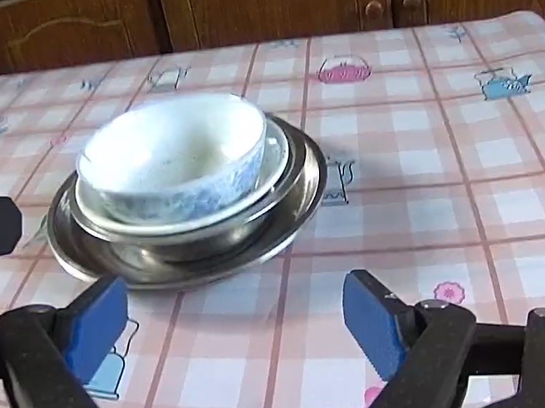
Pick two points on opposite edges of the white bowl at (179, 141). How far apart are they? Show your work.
Real size ~ 12.4 cm
Edges: (78, 172), (263, 149)
Size in pixels = sqrt((263 - 78)**2 + (172 - 149)**2) = 186 px
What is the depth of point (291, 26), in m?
0.829
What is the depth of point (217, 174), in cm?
31.8
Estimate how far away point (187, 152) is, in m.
0.382
